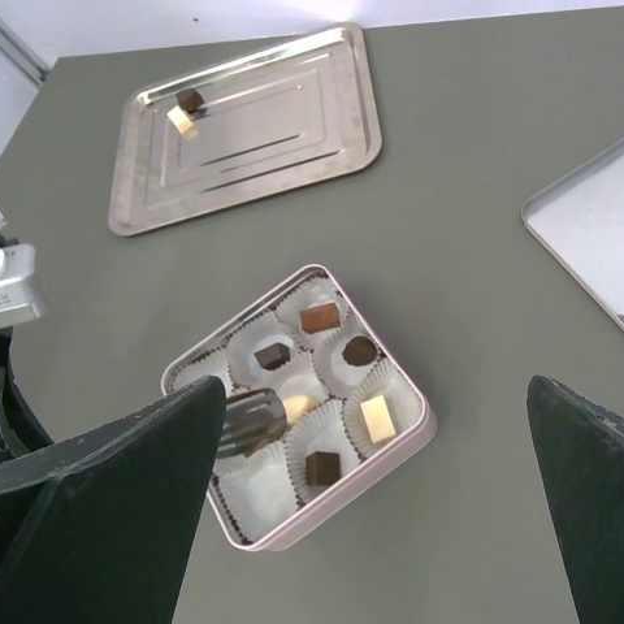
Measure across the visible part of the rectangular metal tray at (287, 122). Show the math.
Physical size ≈ 34.8 cm
Edge pixels: (117, 164), (372, 90)
Apparent size = √((372 − 117)² + (164 − 90)²) = 266 px
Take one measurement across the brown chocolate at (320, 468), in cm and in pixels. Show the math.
Physical size ≈ 2.8 cm
Edge pixels: (306, 468), (339, 468)
Apparent size = 339 − 306 = 33 px
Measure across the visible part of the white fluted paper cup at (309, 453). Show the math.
Physical size ≈ 5.2 cm
Edge pixels: (288, 461), (349, 441)
Apparent size = √((349 − 288)² + (461 − 441)²) = 64 px
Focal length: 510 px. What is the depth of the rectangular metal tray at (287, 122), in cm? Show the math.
Depth = focal length × physical size / apparent size = 510 × 34.8 / 266 = 66.7 cm
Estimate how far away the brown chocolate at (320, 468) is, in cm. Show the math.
Depth = focal length × physical size / apparent size = 510 × 2.8 / 33 = 43.3 cm
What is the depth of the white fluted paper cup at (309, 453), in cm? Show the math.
Depth = focal length × physical size / apparent size = 510 × 5.2 / 64 = 41.4 cm
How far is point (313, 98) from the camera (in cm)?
63.6
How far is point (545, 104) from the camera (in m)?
0.546
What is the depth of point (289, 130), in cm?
62.3
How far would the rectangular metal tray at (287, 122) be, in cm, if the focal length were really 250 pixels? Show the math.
Depth = focal length × physical size / apparent size = 250 × 34.8 / 266 = 32.7 cm
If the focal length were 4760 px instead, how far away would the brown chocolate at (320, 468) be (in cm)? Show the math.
Depth = focal length × physical size / apparent size = 4760 × 2.8 / 33 = 403.9 cm
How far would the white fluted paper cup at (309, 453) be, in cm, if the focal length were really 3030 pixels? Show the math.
Depth = focal length × physical size / apparent size = 3030 × 5.2 / 64 = 246.2 cm
